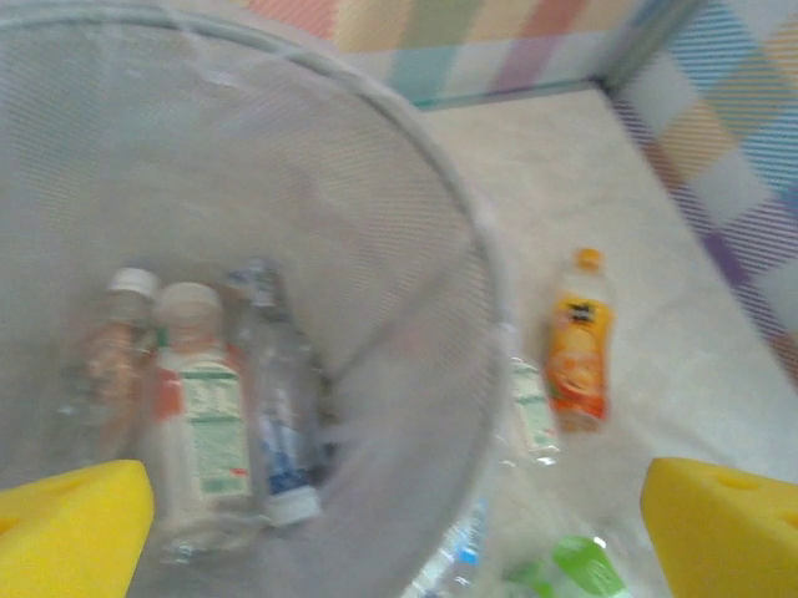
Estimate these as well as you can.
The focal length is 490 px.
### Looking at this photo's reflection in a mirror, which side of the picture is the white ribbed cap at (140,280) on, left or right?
Right

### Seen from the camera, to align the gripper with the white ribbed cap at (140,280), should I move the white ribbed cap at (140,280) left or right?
Right

